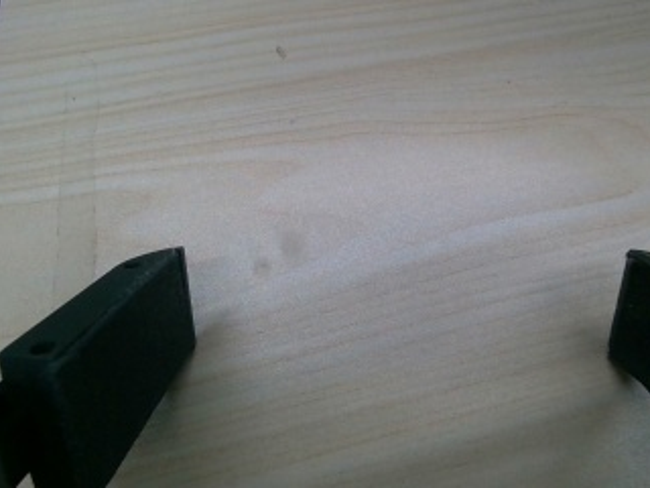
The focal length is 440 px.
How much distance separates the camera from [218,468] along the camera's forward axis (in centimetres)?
8.9

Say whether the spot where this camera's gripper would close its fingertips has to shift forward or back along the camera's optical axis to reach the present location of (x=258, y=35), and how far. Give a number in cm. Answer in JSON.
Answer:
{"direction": "forward", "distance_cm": 3.4}

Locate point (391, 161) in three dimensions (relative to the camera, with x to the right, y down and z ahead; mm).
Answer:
(18, -22, 120)

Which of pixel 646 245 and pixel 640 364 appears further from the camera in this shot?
pixel 646 245

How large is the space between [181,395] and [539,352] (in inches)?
3.07

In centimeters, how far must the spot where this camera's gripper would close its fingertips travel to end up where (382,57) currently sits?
7.1

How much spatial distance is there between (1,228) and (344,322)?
0.092 metres

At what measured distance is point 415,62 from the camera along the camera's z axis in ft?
0.447

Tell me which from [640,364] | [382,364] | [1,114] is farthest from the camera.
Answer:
[1,114]

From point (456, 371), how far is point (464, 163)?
2.20 inches

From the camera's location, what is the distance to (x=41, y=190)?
4.89 inches

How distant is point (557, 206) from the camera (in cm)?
10.9

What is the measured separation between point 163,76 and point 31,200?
0.171ft

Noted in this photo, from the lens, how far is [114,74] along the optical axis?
0.467 ft

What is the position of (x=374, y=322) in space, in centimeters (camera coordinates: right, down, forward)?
(1.1, 1.8, 10.0)

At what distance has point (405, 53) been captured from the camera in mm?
138

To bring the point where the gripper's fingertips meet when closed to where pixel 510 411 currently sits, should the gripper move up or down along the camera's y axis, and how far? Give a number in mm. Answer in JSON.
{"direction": "down", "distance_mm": 27}

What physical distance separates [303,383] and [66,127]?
103mm

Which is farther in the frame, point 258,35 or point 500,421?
point 258,35

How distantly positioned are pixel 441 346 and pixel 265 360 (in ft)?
0.128

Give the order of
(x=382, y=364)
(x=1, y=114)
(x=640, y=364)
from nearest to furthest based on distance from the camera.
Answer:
(x=640, y=364) → (x=382, y=364) → (x=1, y=114)

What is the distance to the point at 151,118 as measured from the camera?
13.3cm

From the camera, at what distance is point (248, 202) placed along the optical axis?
0.385ft

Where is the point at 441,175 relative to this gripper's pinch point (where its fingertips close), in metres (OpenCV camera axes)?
(0.012, -0.026, 0.004)

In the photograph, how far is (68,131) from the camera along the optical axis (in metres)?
0.133

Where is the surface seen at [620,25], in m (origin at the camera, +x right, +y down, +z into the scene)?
(0.098, -0.073, 0.138)

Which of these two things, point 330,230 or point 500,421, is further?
point 330,230
